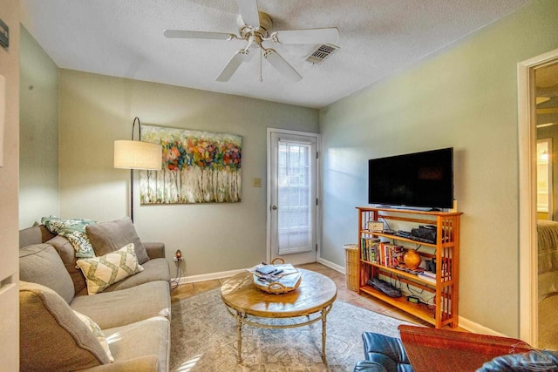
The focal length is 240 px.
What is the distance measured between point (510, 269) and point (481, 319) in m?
0.51

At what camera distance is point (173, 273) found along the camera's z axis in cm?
311

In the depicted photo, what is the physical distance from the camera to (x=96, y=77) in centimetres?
279

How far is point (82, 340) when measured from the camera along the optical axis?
0.89 meters

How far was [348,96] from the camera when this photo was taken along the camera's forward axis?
11.5 ft

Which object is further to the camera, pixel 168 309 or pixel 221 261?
pixel 221 261

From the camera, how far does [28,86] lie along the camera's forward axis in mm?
2041

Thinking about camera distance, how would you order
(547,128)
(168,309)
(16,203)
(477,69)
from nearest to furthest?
1. (16,203)
2. (168,309)
3. (477,69)
4. (547,128)

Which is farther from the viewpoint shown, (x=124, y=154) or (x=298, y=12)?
(x=124, y=154)

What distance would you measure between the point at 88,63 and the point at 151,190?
58.8 inches

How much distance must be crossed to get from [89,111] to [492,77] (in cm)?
400

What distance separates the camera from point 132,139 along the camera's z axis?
9.70 feet

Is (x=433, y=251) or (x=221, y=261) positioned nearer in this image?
(x=433, y=251)

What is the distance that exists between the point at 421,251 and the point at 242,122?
2768mm

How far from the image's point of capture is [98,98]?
2797 millimetres

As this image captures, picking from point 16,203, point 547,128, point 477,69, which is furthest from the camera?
point 547,128

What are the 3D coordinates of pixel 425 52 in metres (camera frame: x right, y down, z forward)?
(1.45, -1.33, 2.39)

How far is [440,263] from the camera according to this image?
2.05 metres

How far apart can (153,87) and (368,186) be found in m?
2.96

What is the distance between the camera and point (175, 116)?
10.3 feet

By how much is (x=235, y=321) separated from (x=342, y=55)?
278cm

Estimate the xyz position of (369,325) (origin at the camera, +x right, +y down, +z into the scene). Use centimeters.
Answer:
(82, 126, 218)

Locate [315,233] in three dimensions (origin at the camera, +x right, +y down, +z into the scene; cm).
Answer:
(61, 80, 404)
